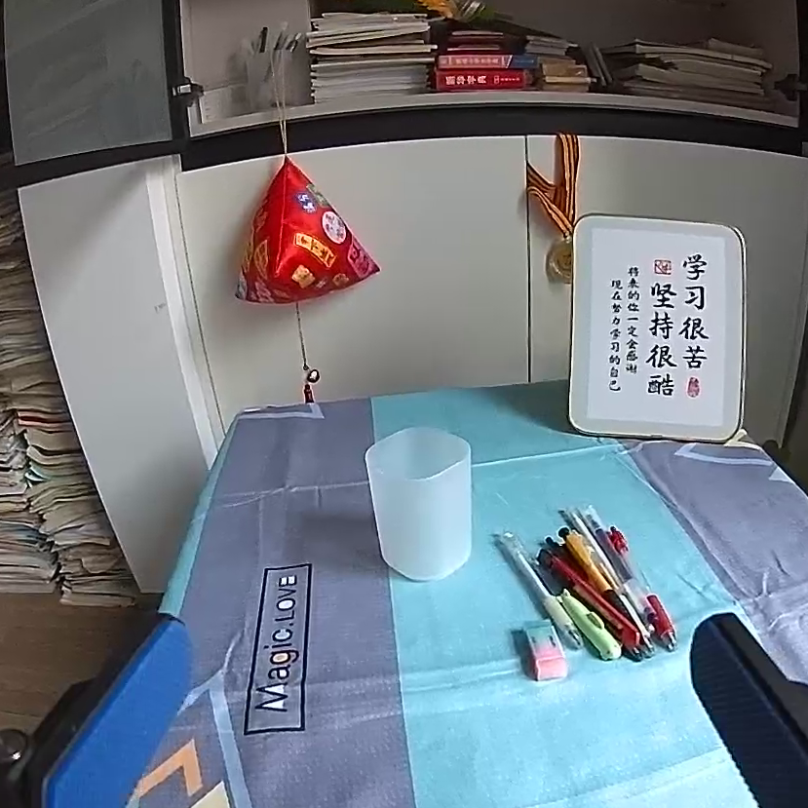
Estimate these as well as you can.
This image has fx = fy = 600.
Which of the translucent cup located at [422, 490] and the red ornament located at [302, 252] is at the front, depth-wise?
The translucent cup is in front.
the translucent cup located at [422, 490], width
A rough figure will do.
About 0.07 metres, judging by the image.
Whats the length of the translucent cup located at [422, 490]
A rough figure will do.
0.12 metres end to end.
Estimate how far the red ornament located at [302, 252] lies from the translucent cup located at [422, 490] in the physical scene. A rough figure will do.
roughly 0.43 metres
